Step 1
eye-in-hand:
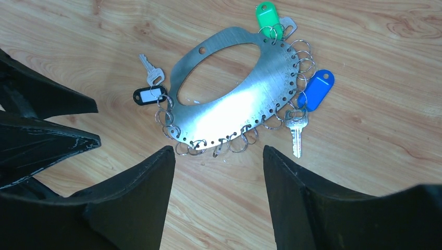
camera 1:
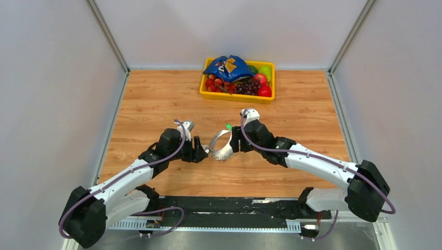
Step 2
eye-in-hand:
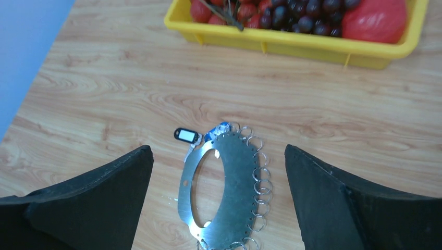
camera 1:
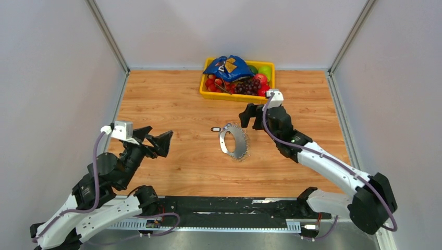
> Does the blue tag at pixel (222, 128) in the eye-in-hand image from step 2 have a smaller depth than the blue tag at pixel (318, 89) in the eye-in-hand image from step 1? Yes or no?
no
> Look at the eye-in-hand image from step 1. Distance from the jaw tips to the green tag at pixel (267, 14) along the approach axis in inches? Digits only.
6.7
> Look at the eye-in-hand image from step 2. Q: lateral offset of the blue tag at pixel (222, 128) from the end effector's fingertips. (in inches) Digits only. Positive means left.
-0.4
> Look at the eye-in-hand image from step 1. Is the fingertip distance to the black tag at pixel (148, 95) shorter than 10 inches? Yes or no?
yes
